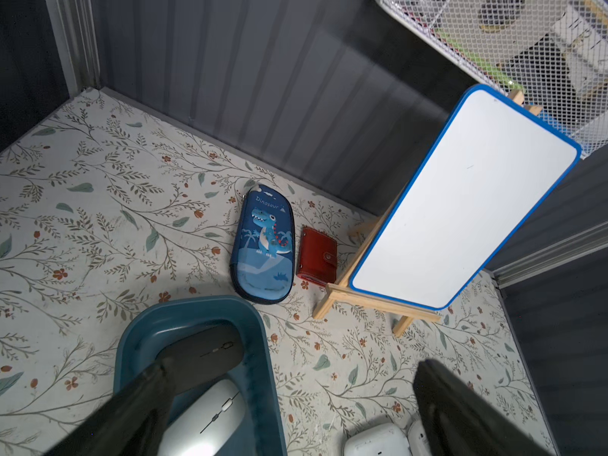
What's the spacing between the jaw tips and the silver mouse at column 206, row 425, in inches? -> It measures 10.8 inches.
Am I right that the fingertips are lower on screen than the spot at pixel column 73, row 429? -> No.
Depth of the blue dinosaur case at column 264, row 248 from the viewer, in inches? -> That's 17.2 inches.
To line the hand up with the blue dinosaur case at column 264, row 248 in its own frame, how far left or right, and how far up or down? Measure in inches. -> It's 1.7 inches left and 5.5 inches down.
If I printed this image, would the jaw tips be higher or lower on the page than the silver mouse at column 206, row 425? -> In the image, the jaw tips appear higher than the silver mouse at column 206, row 425.
